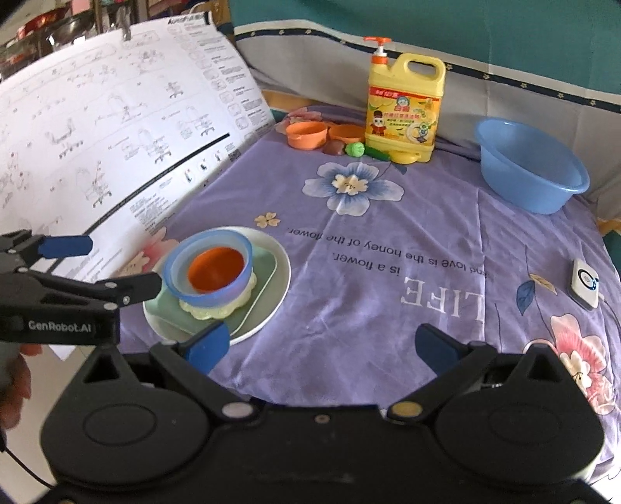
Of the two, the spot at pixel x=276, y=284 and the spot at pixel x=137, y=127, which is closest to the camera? spot at pixel x=276, y=284
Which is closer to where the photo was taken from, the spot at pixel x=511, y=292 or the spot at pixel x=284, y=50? spot at pixel x=511, y=292
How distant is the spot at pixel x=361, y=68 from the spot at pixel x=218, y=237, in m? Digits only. 0.553
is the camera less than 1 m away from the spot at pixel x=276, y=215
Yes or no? yes
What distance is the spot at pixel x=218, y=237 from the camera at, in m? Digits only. 0.329
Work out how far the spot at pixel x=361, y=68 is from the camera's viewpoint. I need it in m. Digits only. 0.590
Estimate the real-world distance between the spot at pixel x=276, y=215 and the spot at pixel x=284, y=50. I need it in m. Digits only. 0.529
